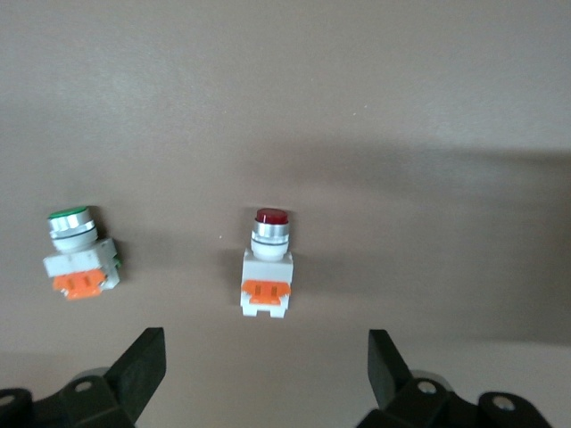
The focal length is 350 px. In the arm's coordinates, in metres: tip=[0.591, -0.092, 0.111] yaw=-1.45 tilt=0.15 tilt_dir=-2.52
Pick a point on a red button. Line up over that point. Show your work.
Red button: at (268, 216)
Where the gripper would land: (265, 275)
Gap right in the image: about 0.004 m
Gap up in the image: about 0.043 m
Image right, in the arm's axes = (cos(yaw), sin(yaw)) = (cos(-1.45), sin(-1.45)) = (0.121, -0.993)
Image up, in the arm's axes = (-sin(yaw), cos(yaw)) = (0.993, 0.121)
Move = gap right * image right + gap up * image up = 0.004 * (0.121, -0.993) + 0.043 * (0.993, 0.121) = (0.043, 0.001) m
Goal = tip + move = (0.591, -0.092) + (0.043, 0.001) = (0.634, -0.091) m
Length of the move = sqrt(0.043^2 + 0.001^2) = 0.043 m
Lined up before moving (within 0.02 m)? 0.043 >= 0.02, so no
